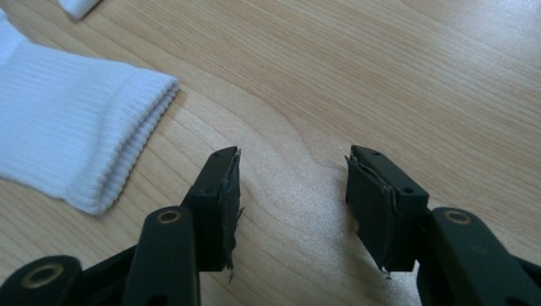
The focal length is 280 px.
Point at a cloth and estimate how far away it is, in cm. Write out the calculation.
Location: (83, 105)
Opposite edges: (34, 187), (85, 58)
Size in pixels = sqrt((85 - 34)^2 + (187 - 58)^2) = 139 px
Actual size: about 7.1 cm
Depth = focal length * actual size / size in pixels = 280 * 7.1 / 139 = 14.3 cm
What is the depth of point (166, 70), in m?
0.145
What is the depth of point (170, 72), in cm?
14.4
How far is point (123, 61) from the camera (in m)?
0.150
